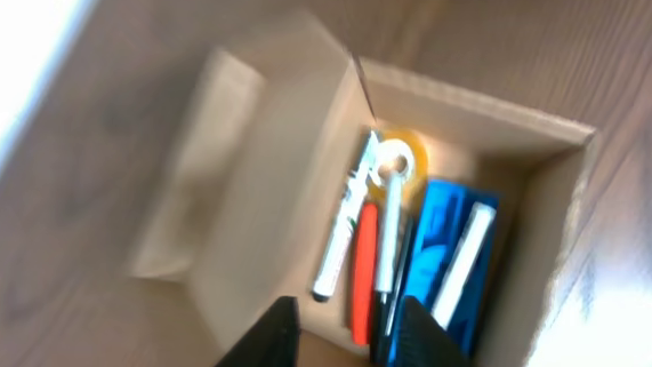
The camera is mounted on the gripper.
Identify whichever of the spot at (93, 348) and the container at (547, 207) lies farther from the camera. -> the spot at (93, 348)
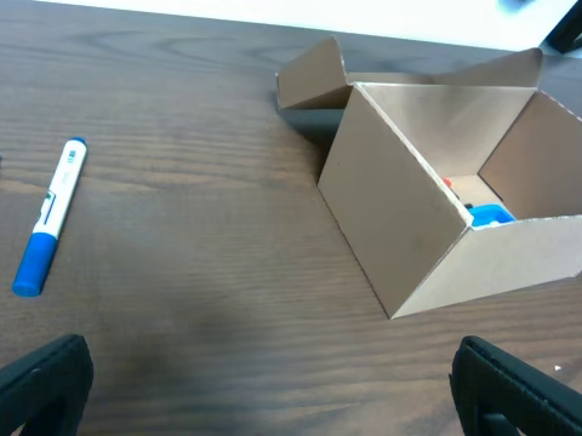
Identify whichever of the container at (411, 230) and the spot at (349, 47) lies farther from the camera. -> the spot at (349, 47)
